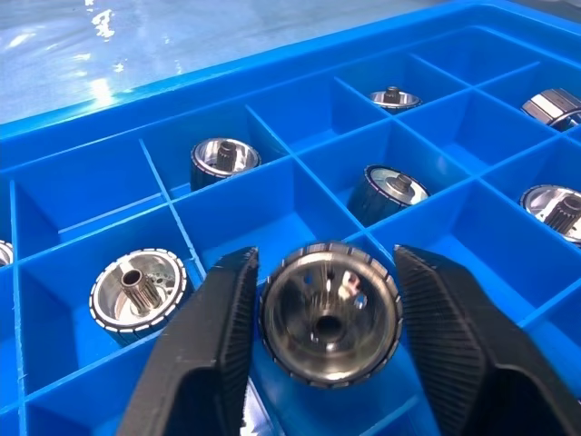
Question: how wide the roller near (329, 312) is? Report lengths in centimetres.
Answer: Width-wise, the roller near (329, 312) comes in at 3.6 centimetres.

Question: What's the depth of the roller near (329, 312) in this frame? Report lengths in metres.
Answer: Measured from the camera, the roller near (329, 312) is 0.095 metres away.

